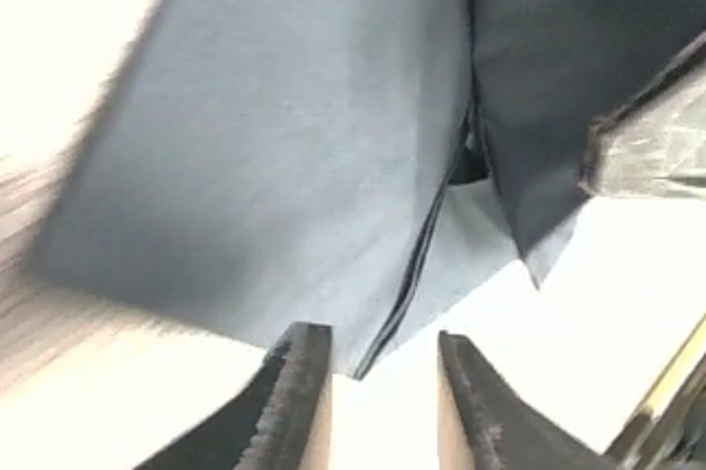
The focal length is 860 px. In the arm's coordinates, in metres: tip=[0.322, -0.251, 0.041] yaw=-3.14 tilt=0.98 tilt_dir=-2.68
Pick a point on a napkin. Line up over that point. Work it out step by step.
Napkin: at (333, 79)
Going straight down, the gripper lands at: (268, 294)
Offset right in the image ≈ 0.019 m
Offset up in the image ≈ 0.037 m
Image right, in the arm's axes = (cos(yaw), sin(yaw)) = (cos(-3.14), sin(-3.14)) = (-1.000, -0.002)
Image up, in the arm's axes = (-sin(yaw), cos(yaw)) = (0.002, -1.000)
Move = offset right × image right + offset up × image up = 0.019 × (-1.000, -0.002) + 0.037 × (0.002, -1.000) = (-0.019, -0.037) m
New position = tip + move = (0.322, -0.251) + (-0.019, -0.037) = (0.303, -0.288) m
Distance to move = √((-0.019)² + (-0.037)²) = 0.042 m
Lined up before moving (within 0.02 m)? 0.042 ≥ 0.02, so no
